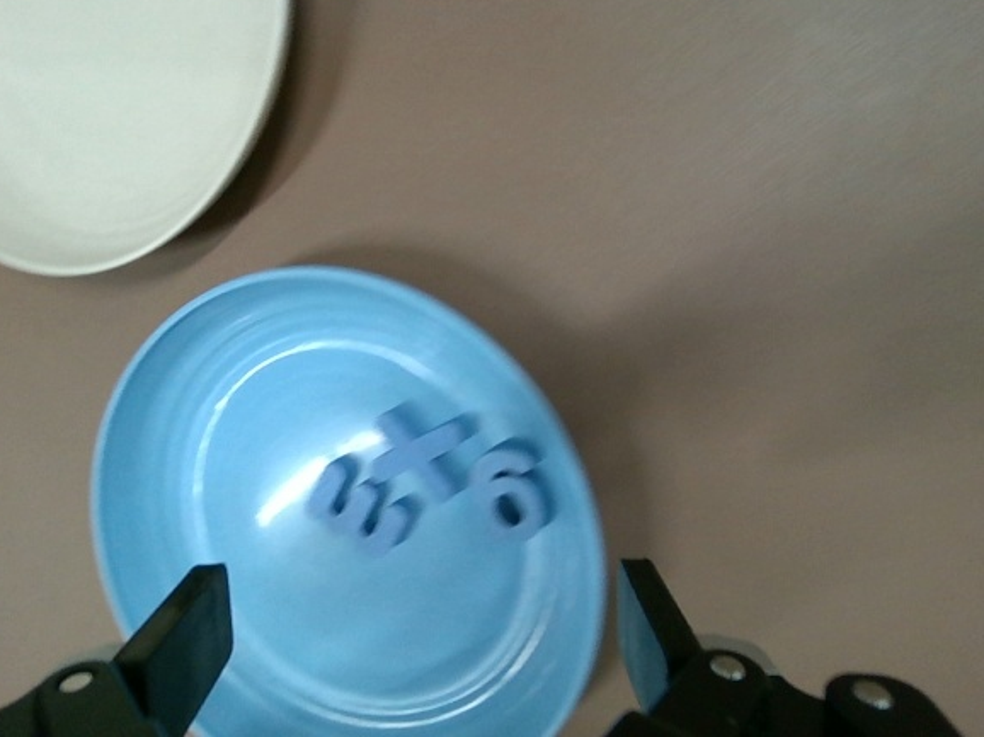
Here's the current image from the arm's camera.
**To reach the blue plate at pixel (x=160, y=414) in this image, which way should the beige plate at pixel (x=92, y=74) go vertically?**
Down

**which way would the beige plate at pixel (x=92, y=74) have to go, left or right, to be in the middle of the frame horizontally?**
Right

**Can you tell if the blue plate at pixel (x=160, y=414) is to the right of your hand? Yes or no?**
No

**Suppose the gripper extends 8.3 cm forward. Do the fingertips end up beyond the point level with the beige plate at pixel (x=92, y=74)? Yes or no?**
No

